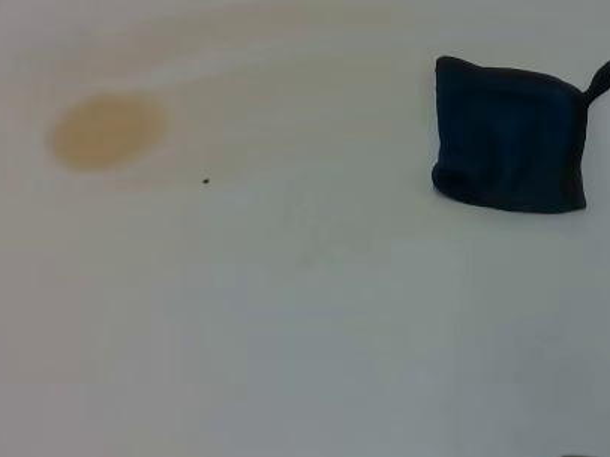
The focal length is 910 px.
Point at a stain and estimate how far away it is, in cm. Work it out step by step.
Pixel: (104, 132)
Edges: (50, 132), (164, 132)
Span in the image = 164 - 50 = 114 px
True span ≈ 7.6 cm
Distance from the camera = focal length · true span / span in the image = 910 · 7.6 / 114 = 60.7 cm
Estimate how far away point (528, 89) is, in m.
0.62
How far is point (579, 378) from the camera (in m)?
0.51
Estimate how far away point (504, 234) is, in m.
0.57
